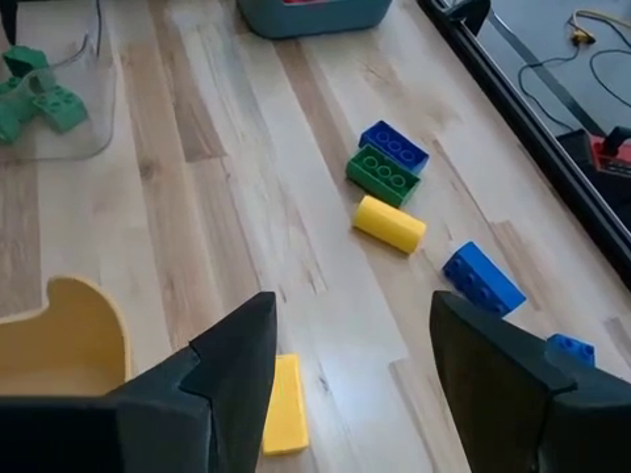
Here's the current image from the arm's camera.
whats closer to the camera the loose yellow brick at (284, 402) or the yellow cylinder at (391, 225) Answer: loose yellow brick
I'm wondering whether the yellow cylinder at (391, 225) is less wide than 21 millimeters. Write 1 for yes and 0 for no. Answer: 0
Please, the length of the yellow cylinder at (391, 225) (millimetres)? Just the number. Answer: 64
